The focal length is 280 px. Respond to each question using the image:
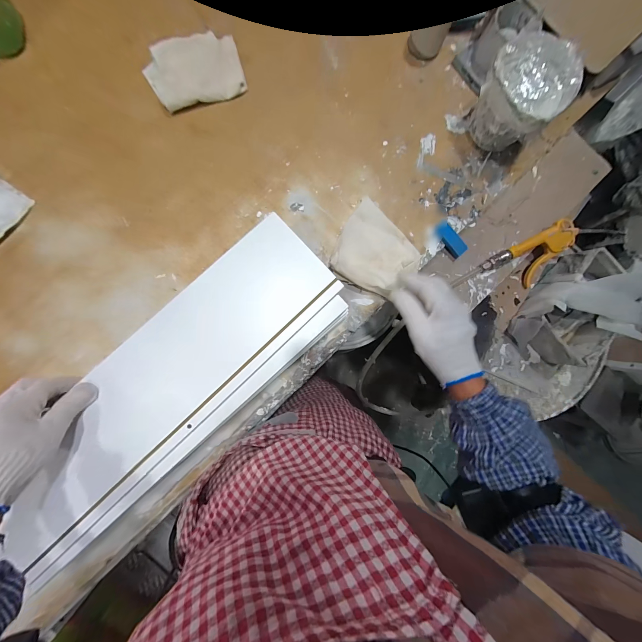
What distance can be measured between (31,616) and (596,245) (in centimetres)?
192.7

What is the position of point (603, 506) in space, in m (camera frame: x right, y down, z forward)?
(1.345, 0.882, 1.314)

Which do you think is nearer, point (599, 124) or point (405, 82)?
point (405, 82)

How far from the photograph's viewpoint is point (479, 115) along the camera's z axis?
488mm

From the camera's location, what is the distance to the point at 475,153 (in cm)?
52.7

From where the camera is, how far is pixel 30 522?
340 mm

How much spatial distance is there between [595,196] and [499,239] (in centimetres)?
58.3

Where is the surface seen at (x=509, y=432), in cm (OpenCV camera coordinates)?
(20.3, 12.0, 29.7)

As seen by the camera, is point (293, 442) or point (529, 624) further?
point (293, 442)

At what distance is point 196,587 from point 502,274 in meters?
0.597

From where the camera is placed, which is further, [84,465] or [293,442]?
[84,465]

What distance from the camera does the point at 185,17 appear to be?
491 millimetres

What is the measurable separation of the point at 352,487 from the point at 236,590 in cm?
9.8

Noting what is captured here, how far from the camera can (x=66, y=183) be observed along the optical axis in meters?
0.450

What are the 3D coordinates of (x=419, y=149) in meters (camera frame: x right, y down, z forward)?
(0.184, -0.322, 0.518)

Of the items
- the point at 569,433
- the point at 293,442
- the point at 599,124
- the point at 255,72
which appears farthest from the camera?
the point at 569,433

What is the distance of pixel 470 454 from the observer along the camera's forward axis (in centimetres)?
31.1

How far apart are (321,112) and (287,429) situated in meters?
0.545

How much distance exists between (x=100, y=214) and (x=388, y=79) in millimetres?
566

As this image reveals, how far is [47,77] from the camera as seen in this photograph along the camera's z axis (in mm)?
452

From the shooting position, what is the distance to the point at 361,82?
509 millimetres

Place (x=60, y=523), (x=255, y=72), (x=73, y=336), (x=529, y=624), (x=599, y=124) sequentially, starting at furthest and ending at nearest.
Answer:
(x=599, y=124), (x=255, y=72), (x=73, y=336), (x=60, y=523), (x=529, y=624)

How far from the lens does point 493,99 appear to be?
453 millimetres
